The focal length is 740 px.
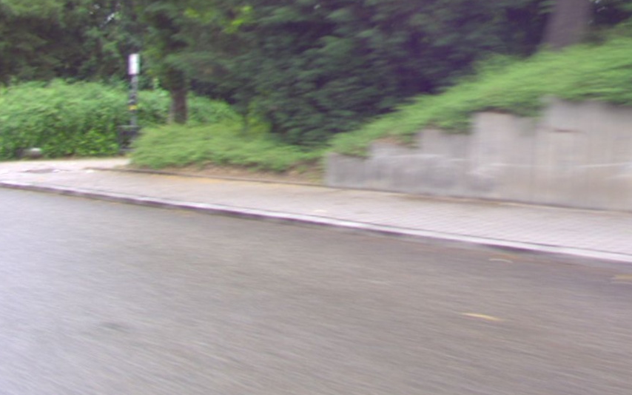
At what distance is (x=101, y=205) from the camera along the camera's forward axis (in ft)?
41.3

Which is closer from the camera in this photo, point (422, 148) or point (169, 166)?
point (422, 148)

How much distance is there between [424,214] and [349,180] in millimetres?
2842

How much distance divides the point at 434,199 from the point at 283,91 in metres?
4.56

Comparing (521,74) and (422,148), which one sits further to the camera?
(422,148)

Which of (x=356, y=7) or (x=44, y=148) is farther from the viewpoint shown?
(x=44, y=148)

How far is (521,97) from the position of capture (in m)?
9.15

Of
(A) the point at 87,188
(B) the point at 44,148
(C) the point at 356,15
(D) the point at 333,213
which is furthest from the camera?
(B) the point at 44,148

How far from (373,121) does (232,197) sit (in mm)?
2612

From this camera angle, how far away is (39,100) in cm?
2450

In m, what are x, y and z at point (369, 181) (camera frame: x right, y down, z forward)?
(0.83, -0.22, 11.35)

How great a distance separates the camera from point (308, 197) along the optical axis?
11.3 metres

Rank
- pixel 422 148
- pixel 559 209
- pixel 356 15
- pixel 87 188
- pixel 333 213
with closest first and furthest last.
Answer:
pixel 559 209 < pixel 333 213 < pixel 422 148 < pixel 356 15 < pixel 87 188

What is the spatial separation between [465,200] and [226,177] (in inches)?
227

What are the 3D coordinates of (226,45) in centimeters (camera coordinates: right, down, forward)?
(-178, -301, 1540)

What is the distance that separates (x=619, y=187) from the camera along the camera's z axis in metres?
8.14

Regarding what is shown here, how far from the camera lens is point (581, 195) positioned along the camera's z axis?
28.0 feet

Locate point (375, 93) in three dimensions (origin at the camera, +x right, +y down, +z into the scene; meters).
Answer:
(0.96, -1.64, 12.01)

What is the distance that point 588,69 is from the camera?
27.9 ft

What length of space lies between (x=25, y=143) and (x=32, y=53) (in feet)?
20.8

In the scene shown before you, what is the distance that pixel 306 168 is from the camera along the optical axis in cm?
1302

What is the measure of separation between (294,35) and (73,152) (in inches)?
533

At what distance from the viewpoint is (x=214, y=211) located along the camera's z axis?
1051 centimetres
